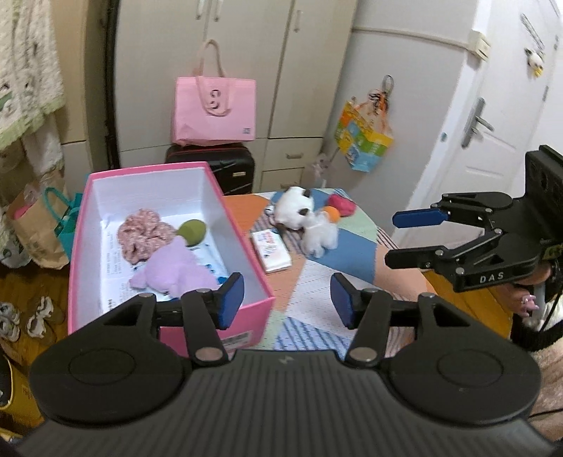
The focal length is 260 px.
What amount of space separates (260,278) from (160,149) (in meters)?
0.957

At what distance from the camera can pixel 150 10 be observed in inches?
24.56

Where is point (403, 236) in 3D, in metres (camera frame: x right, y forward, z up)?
(0.525, 1.078, -0.088)

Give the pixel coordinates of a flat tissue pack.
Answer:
[271,250]

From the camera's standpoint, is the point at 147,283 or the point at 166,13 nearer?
the point at 147,283

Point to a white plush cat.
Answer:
(296,207)

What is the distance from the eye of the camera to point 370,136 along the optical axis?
942mm

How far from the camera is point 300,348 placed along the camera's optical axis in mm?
309

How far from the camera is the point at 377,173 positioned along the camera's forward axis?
1084 millimetres

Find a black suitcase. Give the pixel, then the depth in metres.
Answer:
[232, 169], 0.976 metres

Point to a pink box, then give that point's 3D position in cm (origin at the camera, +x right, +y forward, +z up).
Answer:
[246, 260], at (-4.2, 29.2, -4.9)

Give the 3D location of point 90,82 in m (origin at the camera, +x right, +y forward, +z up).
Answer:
(-0.831, 0.784, 0.579)

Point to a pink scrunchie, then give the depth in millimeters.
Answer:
(141, 236), 351 millimeters

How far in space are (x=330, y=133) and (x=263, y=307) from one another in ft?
4.133

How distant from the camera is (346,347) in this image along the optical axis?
319mm

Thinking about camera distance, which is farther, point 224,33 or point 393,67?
point 393,67

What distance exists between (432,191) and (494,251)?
0.924 m

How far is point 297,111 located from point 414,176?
2.106 feet

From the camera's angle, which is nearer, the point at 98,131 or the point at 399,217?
the point at 399,217

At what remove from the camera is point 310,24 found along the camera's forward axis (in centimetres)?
93.2

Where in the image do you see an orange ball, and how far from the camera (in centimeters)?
[333, 213], 51.1 centimeters

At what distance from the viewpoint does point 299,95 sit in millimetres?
1156

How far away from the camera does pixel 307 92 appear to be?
1163 millimetres
